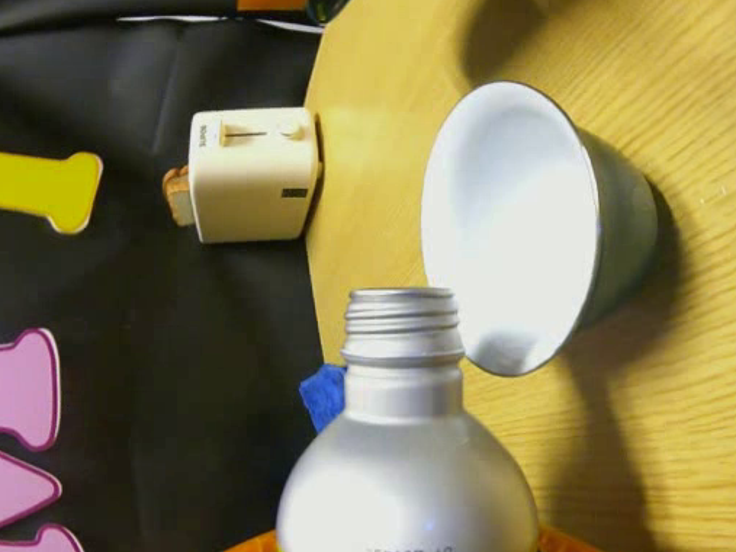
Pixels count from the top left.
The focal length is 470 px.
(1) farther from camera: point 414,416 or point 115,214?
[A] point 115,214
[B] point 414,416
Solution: [A]
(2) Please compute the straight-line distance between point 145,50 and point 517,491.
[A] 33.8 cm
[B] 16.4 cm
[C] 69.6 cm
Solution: [C]
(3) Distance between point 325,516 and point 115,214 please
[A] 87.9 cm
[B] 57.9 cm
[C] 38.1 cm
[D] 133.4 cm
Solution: [B]
